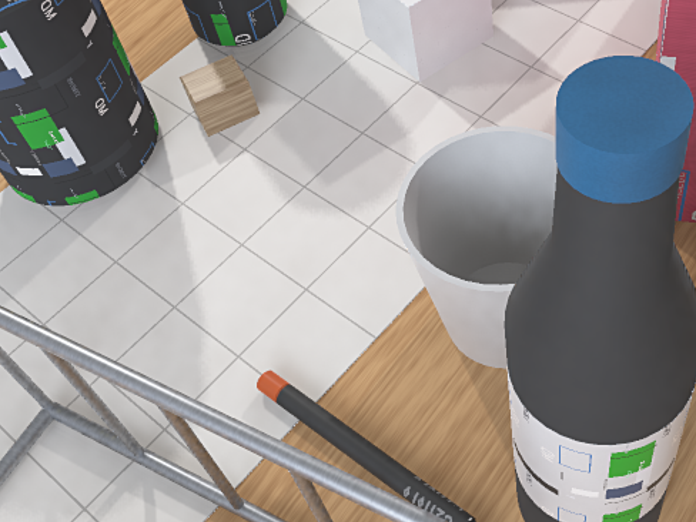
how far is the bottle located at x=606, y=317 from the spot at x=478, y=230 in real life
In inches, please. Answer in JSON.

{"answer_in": 7.8}

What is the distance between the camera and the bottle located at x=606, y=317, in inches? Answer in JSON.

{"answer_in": 9.6}

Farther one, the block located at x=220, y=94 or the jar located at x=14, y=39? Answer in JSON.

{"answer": "block"}

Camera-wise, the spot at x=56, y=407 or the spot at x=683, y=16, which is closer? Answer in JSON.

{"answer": "spot at x=683, y=16"}

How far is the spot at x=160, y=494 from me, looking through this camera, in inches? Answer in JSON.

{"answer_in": 16.7}

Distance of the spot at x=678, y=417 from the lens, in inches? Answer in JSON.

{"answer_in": 11.2}

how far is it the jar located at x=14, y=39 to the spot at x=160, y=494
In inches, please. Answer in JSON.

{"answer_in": 8.3}

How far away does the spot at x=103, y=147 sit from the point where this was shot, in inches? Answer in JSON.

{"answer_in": 19.8}

